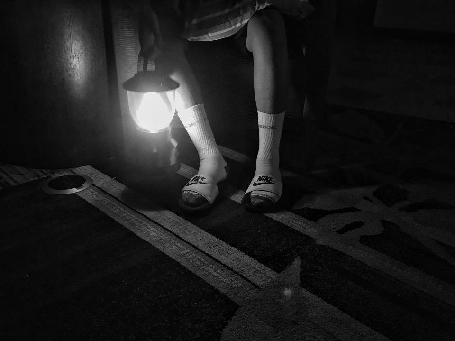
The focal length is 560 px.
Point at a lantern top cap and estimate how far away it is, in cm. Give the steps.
Pixel: (150, 82)
Edges: (123, 82), (179, 84)
Size in the image = sqrt((179 - 123)**2 + (84 - 82)**2) = 56 px
Actual size ~ 13.8 cm
Depth = focal length * actual size / size in the image = 560 * 13.8 / 56 = 138.0 cm
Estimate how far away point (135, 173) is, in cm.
158.8
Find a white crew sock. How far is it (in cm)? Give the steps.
Pixel: (268, 147)
Edges: (264, 196), (271, 114)
Size in the image = sqrt((271 - 264)**2 + (196 - 114)**2) = 82 px
Actual size ~ 21.4 cm
Depth = focal length * actual size / size in the image = 560 * 21.4 / 82 = 146.1 cm
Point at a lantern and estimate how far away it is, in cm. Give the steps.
Pixel: (152, 118)
Edges: (145, 62), (157, 167)
Size in the image = sqrt((157 - 145)**2 + (167 - 62)**2) = 106 px
Actual size ~ 28.8 cm
Depth = focal length * actual size / size in the image = 560 * 28.8 / 106 = 152.2 cm
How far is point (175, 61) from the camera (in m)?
1.457
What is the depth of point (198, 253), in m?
1.243
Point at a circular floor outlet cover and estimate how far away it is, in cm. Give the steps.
Pixel: (67, 184)
Edges: (41, 187), (93, 181)
Size in the image = sqrt((93 - 41)**2 + (187 - 181)**2) = 52 px
Actual size ~ 14.1 cm
Depth = focal length * actual size / size in the image = 560 * 14.1 / 52 = 151.8 cm
